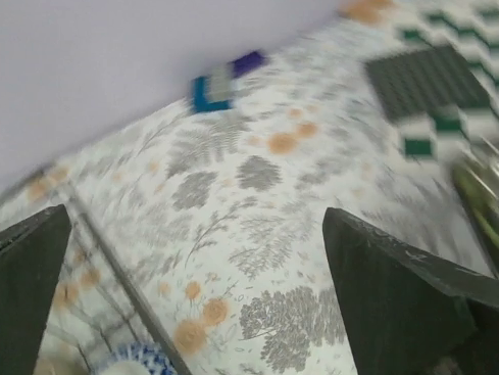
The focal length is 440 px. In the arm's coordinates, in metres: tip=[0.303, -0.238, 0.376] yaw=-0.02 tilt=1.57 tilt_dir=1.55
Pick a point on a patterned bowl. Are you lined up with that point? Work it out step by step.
Patterned bowl: pixel (144, 354)
Going straight down, the gripper lands: below the image
Gap right in the image ≈ -0.124 m
Gap up in the image ≈ 0.050 m
Image right, in the arm's axes = (cos(yaw), sin(yaw)) = (cos(-0.02), sin(-0.02)) = (1.000, -0.020)
Image up, in the arm's axes = (-sin(yaw), cos(yaw)) = (0.020, 1.000)
Move = gap right × image right + gap up × image up = -0.124 × (1.000, -0.020) + 0.050 × (0.020, 1.000) = (-0.123, 0.052) m
New position = tip + move = (0.303, -0.238) + (-0.123, 0.052) = (0.180, -0.186) m
Length of the move = √((-0.123)² + 0.052²) = 0.134 m
Lined up (within 0.02 m)? 0.134 ≥ 0.02, so no
